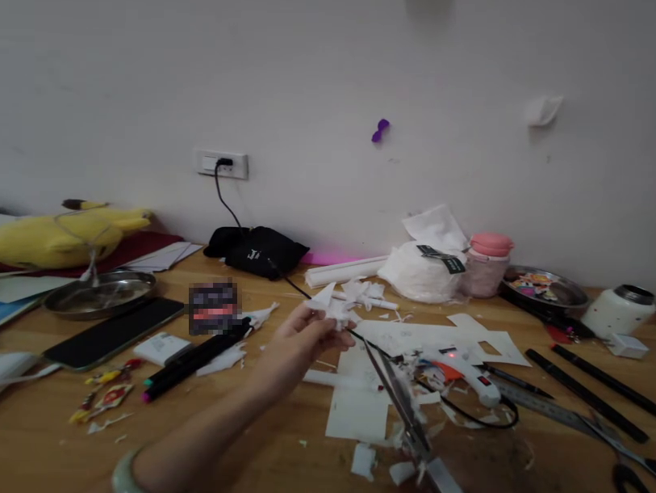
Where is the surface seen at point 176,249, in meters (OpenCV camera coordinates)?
(-0.363, 0.005, 0.702)

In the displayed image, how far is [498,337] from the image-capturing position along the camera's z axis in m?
0.419

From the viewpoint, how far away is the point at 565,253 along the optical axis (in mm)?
515

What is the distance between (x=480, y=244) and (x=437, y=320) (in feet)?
0.722

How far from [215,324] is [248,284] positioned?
0.396ft

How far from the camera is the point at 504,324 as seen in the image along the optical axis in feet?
1.480

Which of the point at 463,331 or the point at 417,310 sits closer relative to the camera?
the point at 463,331

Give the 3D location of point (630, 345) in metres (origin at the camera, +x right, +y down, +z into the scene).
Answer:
(0.510, 0.223, 0.368)

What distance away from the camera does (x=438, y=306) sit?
49.6cm

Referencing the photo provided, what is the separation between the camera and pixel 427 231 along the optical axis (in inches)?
22.74

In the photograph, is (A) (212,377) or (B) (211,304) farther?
(B) (211,304)

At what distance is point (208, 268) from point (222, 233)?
11.1 cm

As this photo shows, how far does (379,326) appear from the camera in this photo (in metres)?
0.445

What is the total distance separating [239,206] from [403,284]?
45.8 cm

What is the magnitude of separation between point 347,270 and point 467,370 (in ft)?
1.014

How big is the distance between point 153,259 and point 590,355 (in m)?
0.891

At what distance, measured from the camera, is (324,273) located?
56.0 cm

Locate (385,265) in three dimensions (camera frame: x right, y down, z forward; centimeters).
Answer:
(13.0, 5.4, 56.0)

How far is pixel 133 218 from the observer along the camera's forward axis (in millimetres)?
635

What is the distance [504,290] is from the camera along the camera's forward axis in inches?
21.47

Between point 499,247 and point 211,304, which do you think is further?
point 211,304
